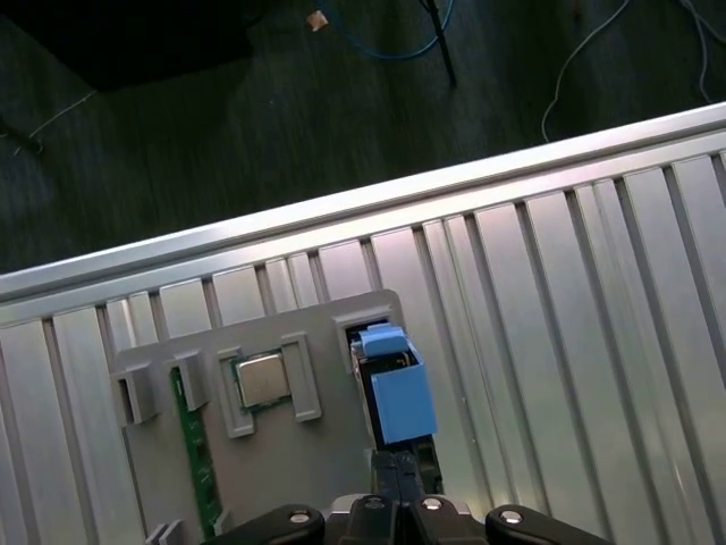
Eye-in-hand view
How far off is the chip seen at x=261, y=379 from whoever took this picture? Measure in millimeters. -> 305 mm
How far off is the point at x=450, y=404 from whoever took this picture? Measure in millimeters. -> 323 mm
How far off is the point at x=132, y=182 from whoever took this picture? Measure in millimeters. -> 1111 mm
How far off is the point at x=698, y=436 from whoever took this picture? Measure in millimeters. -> 326 mm
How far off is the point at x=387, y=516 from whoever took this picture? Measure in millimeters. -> 102 mm
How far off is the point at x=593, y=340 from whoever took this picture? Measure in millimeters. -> 329 mm
